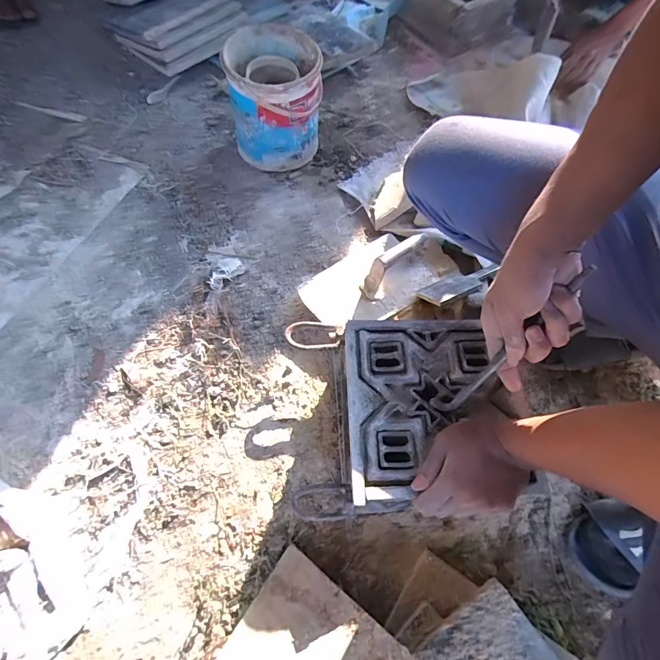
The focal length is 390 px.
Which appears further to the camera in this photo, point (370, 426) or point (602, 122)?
point (370, 426)

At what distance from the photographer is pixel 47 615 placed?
47.5 cm

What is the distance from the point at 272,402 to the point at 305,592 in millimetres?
256

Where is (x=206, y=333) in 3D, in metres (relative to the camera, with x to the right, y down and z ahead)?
(-0.203, 0.006, 0.637)

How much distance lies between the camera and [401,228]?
774mm

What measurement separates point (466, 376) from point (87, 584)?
0.553m

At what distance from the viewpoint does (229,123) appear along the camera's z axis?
0.871 metres

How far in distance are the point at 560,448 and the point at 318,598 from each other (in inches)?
13.33

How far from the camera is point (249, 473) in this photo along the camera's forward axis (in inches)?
22.35

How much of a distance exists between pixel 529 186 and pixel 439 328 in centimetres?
20.2

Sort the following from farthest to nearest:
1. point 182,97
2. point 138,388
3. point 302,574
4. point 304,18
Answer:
point 304,18 → point 182,97 → point 138,388 → point 302,574

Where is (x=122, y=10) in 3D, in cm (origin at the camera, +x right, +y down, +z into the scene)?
(-49.0, -75.3, 91.3)

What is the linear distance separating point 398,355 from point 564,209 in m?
0.248

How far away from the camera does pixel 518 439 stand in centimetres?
39.9

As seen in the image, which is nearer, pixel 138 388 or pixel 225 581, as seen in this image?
pixel 225 581

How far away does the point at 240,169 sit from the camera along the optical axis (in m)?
0.822

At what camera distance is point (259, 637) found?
18.45 inches

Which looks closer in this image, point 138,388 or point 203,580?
point 203,580

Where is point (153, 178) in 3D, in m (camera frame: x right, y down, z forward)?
(-0.364, -0.312, 0.798)

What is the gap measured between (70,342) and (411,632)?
0.650 meters

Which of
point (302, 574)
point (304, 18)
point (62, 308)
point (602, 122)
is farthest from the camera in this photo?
point (304, 18)

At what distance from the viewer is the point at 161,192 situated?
78.2 cm

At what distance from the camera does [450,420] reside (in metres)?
0.481
